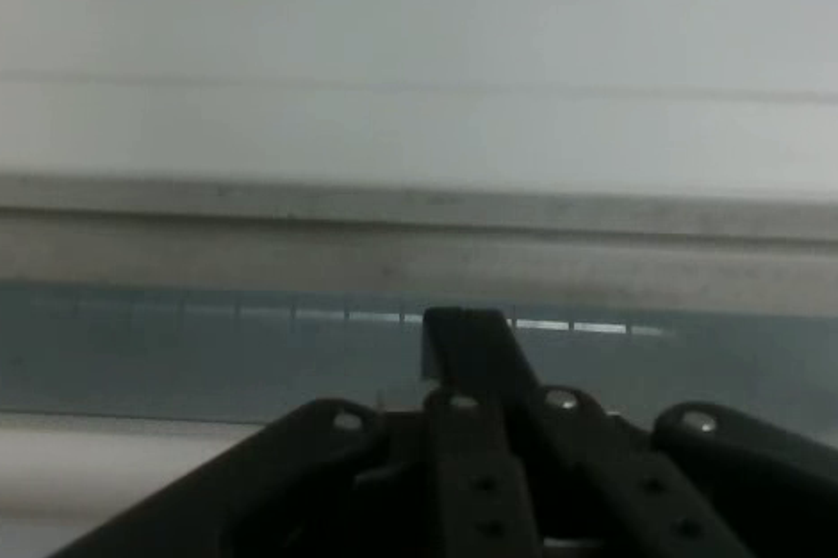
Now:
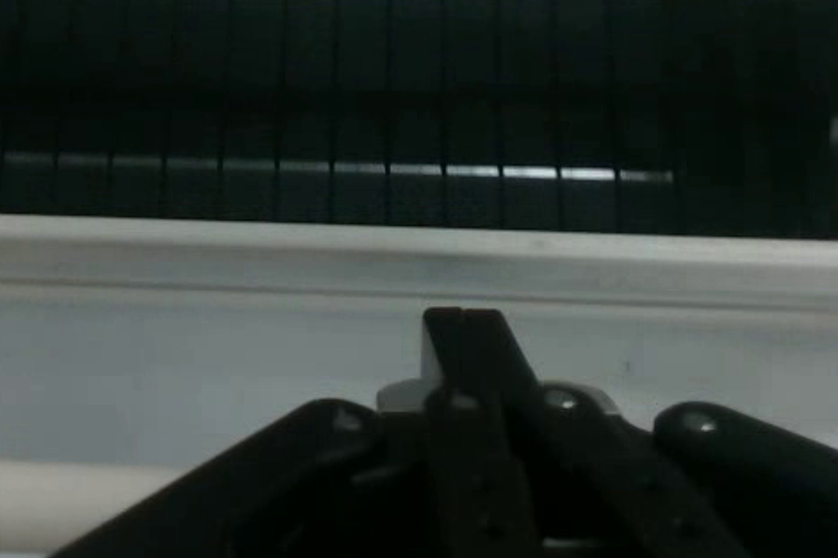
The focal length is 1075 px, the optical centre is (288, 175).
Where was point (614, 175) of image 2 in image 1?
[625, 329]
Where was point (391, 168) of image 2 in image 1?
[405, 318]
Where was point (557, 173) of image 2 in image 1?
[569, 326]
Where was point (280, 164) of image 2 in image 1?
[296, 312]
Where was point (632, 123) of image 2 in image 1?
hidden
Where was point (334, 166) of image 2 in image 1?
[349, 315]
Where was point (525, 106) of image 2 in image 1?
hidden
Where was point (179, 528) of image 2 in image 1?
on the gripper
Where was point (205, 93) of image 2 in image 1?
hidden
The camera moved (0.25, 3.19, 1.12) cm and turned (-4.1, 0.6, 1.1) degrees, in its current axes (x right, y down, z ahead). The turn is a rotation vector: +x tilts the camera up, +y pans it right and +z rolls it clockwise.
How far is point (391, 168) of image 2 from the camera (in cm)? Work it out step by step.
Match in image 1: (405, 318)
Lens distortion: small
Corrected for the turn = (405, 318) rotated by (4.1, -0.6, -1.1) degrees = (395, 238)
Shift in y = 238 - 168 = 70 px
Pixels from centre = 238 - 175 = 63 px
Depth = (focal length · move down - pixels from centre · move ahead) / shift = (1075 · 3.19 - 63 · 1.12) / 70 = (3429.25 - 70.56) / 70 = 3358.69 / 70 = 48.0 cm
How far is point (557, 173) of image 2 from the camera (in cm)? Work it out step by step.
Match in image 1: (569, 326)
Lens distortion: small
Corrected for the turn = (569, 326) rotated by (4.1, -0.6, -1.1) degrees = (557, 243)
Shift in y = 243 - 173 = 70 px
Pixels from centre = 243 - 175 = 68 px
Depth = (focal length · move down - pixels from centre · move ahead) / shift = (1075 · 3.19 - 68 · 1.12) / 70 = (3429.25 - 76.16) / 70 = 3353.09 / 70 = 47.9 cm
